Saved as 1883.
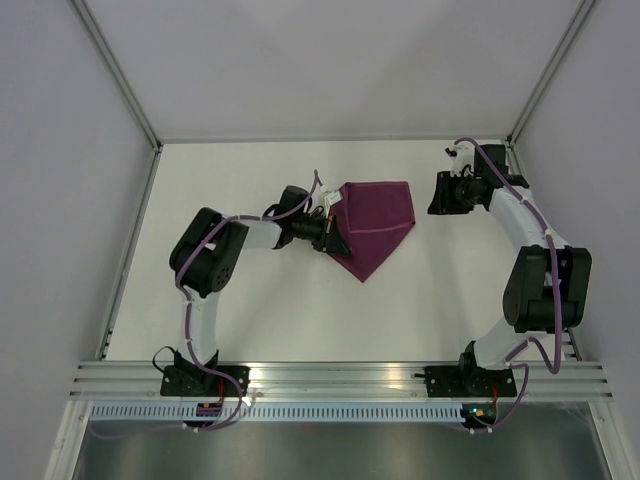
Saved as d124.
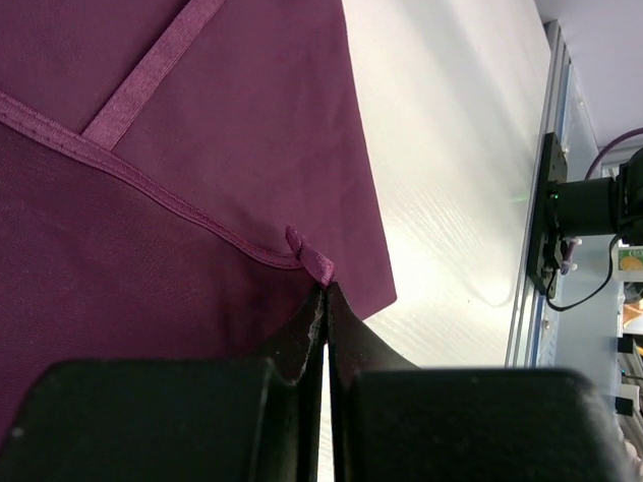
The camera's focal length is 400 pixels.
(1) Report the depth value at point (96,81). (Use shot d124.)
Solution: 123 mm from the camera.
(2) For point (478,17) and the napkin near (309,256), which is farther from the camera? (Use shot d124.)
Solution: Point (478,17) is more distant.
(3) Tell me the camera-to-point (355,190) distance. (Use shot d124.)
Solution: 205 mm, roughly.
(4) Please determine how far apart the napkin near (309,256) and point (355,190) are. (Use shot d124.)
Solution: About 64 mm.
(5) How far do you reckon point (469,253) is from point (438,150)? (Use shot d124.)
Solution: Somewhere around 88 mm.
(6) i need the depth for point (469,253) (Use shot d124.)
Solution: Looks like 313 mm.
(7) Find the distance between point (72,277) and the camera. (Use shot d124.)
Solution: About 115 mm.
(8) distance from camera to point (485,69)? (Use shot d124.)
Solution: Depth: 360 mm.
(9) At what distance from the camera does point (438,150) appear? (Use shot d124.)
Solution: It's 284 mm away.
